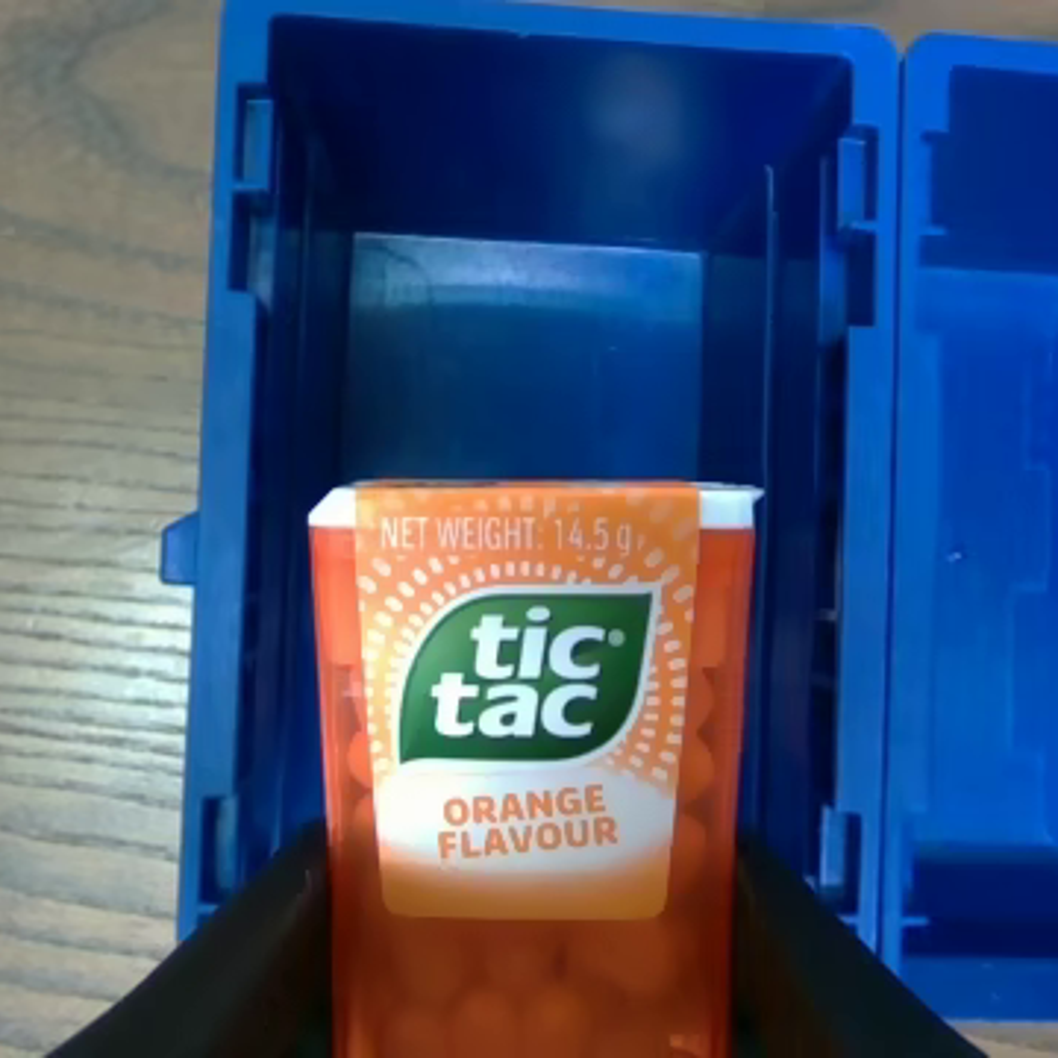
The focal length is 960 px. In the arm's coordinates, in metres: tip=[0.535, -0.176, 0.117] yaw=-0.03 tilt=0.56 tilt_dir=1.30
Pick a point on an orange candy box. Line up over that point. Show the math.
Orange candy box: at (533, 768)
Spot straight below the gripper: (513, 884)
Offset right in the image ≈ 0.000 m
Offset up in the image ≈ 0.015 m
Image right, in the arm's axes = (cos(yaw), sin(yaw)) = (cos(-0.03), sin(-0.03)) = (1.000, -0.030)
Image up, in the arm's axes = (-sin(yaw), cos(yaw)) = (0.030, 1.000)
Move = offset right * image right + offset up * image up = 0.000 * (1.000, -0.030) + 0.015 * (0.030, 1.000) = (0.000, 0.015) m
Goal = tip + move = (0.535, -0.176) + (0.000, 0.015) = (0.535, -0.161) m
Distance to move = sqrt(0.000^2 + 0.015^2) = 0.015 m
Lined up before the move (within 0.02 m)? 0.015 < 0.02, so yes
